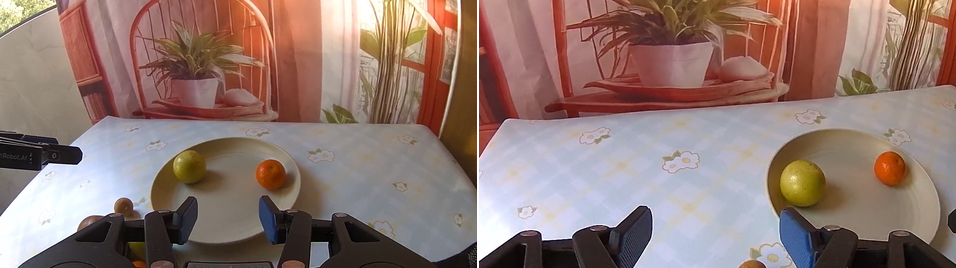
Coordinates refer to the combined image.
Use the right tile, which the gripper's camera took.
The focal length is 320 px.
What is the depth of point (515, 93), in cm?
51.1
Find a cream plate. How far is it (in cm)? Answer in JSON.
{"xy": [916, 215], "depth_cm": 28.5}
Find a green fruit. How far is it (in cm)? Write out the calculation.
Position in the image: (802, 183)
Endpoints: (779, 179), (825, 187)
Span in pixels = sqrt((825 - 779)^2 + (187 - 179)^2) = 47 px
Actual span: about 4.6 cm
Distance from the camera = focal length * actual span / span in pixels = 320 * 4.6 / 47 = 31.3 cm
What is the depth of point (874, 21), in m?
0.53
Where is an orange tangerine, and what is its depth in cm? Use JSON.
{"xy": [890, 167], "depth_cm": 31.4}
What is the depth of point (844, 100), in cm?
49.0
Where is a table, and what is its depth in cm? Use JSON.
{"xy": [618, 173], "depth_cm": 36.2}
